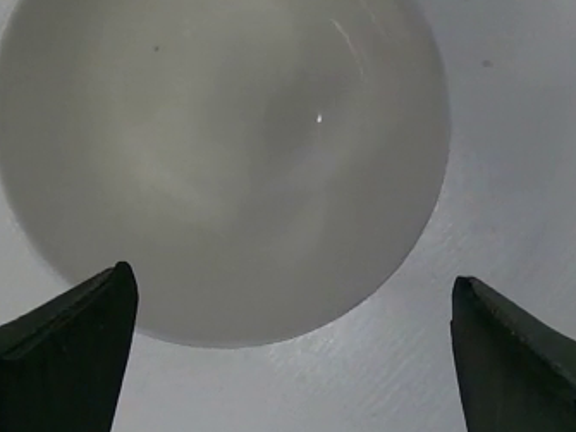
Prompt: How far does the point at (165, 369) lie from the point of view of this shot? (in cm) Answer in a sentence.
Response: Measured from the camera, the point at (165, 369) is 25.9cm away.

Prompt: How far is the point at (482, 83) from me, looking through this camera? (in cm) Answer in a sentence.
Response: Seen from the camera, the point at (482, 83) lies at a depth of 23.1cm.

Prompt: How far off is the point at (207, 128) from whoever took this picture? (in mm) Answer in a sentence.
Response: The distance between the lens and the point at (207, 128) is 234mm.

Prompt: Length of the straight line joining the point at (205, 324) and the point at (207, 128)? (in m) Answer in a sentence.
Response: The 3D distance between the point at (205, 324) and the point at (207, 128) comes to 0.073m.

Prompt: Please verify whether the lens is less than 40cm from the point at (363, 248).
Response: yes

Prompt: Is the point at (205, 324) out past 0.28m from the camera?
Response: no

